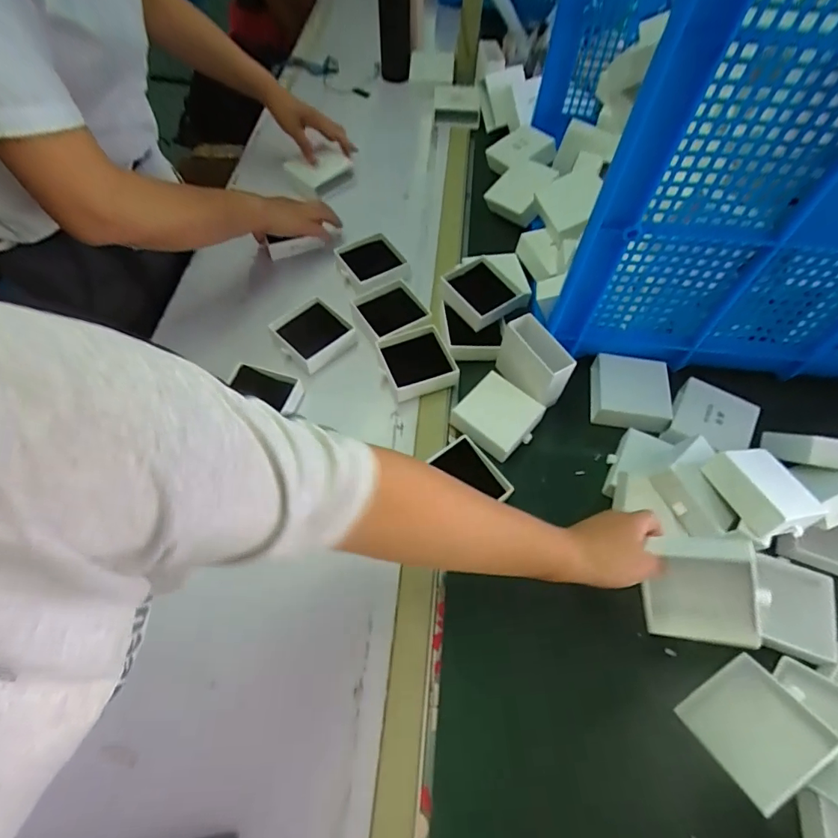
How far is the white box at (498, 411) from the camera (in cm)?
62.6
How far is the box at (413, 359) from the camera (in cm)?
66.6
